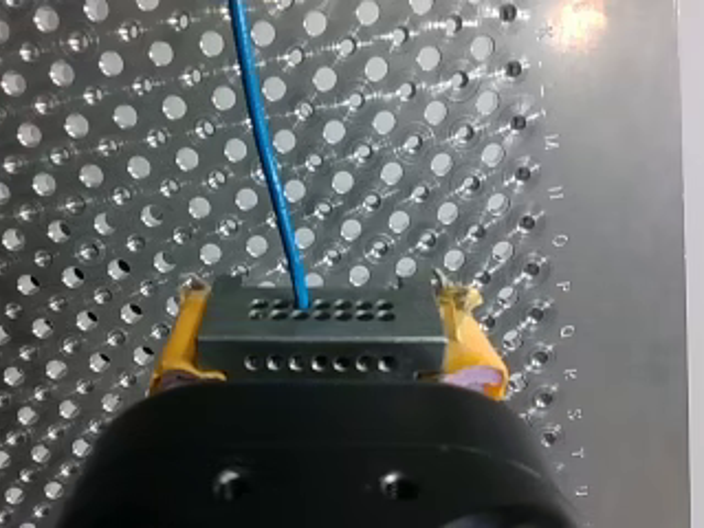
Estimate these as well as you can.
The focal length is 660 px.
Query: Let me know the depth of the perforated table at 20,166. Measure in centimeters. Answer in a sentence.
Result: Measured from the camera, the perforated table at 20,166 is 26.9 centimeters away.
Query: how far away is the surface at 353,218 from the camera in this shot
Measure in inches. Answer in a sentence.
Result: From the lens, the surface at 353,218 is about 11.1 inches away.
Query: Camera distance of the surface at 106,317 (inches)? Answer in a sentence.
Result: In camera coordinates, the surface at 106,317 has a depth of 11.3 inches.
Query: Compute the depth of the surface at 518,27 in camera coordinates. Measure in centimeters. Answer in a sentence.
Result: Relative to the camera, the surface at 518,27 sits at a depth of 26.2 centimeters.
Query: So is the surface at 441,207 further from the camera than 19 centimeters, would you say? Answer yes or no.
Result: Yes.
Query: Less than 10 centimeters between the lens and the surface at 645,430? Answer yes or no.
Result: No.
